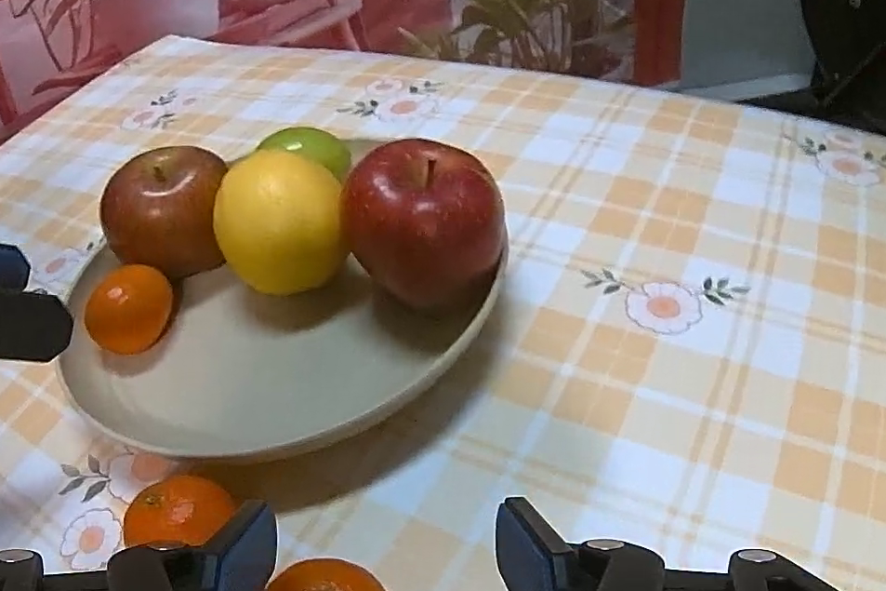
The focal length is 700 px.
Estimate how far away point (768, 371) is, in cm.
22.6
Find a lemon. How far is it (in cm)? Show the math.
Position in the image: (279, 235)
Opposite edges: (271, 150), (285, 295)
Span in pixels = sqrt((285 - 271)**2 + (295 - 150)**2) = 146 px
True span ~ 6.0 cm
Distance = focal length * true span / span in pixels = 700 * 6.0 / 146 = 28.8 cm
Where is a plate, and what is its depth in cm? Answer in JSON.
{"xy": [248, 377], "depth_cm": 27.1}
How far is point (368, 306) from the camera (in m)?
0.283
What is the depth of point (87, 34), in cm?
62.8
